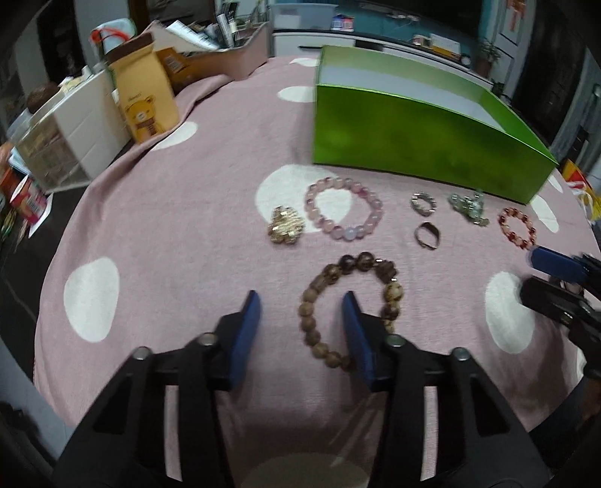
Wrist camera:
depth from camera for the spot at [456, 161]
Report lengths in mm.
About 163 mm.
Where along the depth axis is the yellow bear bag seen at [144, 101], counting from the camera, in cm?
About 18.8 cm.
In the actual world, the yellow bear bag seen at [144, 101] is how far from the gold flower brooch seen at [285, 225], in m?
About 0.233 m.
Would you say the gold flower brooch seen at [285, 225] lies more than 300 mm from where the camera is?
No.
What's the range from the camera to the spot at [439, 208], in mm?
About 170 mm.
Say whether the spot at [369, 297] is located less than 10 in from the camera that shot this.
Yes.
